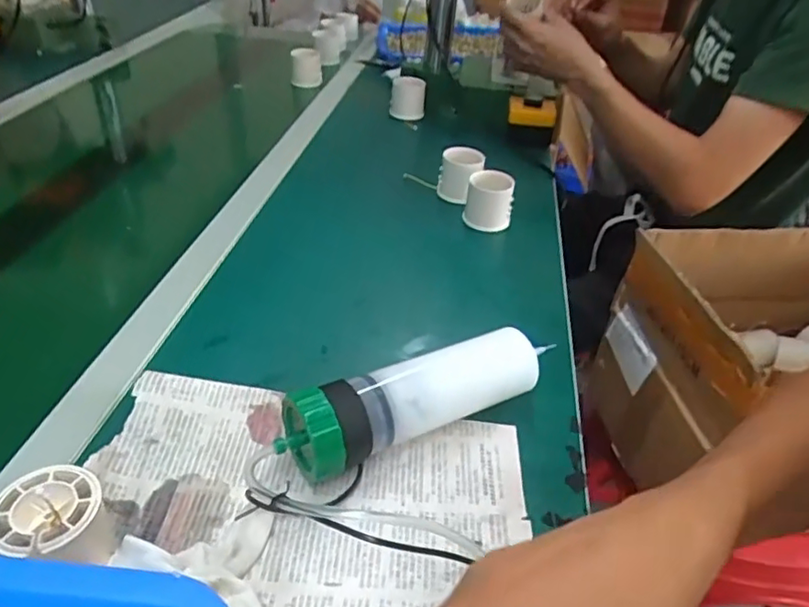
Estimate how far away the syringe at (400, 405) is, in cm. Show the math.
Edges: (277, 446), (539, 366)
Physical size ≈ 19.9 cm
Size in the image = √((539 − 277)² + (446 − 366)²) = 274 px
Focal length ≈ 600 px
Depth = focal length × physical size ÷ size in the image = 600 × 19.9 ÷ 274 = 43.6 cm
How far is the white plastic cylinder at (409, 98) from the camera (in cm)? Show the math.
Edges: (407, 75), (407, 121)
Physical size ≈ 7.2 cm
Size in the image = 121 − 75 = 46 px
Depth = focal length × physical size ÷ size in the image = 600 × 7.2 ÷ 46 = 93.9 cm
